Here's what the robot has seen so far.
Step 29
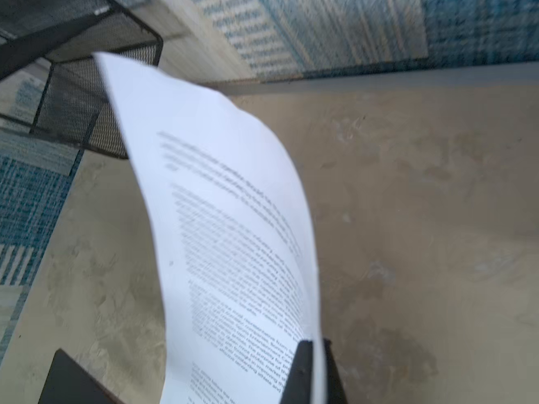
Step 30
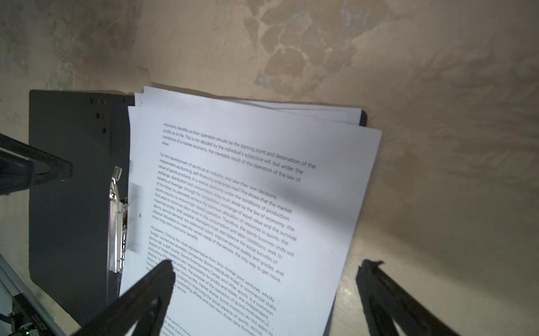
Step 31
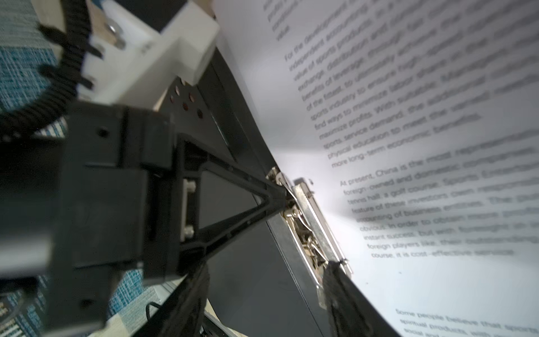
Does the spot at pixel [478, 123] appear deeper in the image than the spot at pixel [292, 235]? no
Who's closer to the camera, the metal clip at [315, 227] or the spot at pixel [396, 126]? the spot at pixel [396, 126]
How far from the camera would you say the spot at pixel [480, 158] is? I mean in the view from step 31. 3 in
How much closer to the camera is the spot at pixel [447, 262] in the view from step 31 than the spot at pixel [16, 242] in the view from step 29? 20 in
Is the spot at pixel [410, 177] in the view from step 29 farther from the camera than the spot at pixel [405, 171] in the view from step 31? yes
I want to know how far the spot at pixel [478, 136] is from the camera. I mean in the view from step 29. 7 in
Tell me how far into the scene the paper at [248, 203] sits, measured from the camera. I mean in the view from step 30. 6 in
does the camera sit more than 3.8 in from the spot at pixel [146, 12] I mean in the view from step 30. yes
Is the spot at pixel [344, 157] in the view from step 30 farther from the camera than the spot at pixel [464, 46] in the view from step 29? no
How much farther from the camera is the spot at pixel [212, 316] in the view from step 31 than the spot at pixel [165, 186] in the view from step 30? 7 in
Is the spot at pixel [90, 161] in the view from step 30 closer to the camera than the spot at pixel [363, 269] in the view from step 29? no
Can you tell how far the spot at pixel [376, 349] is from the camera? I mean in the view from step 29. 7 in
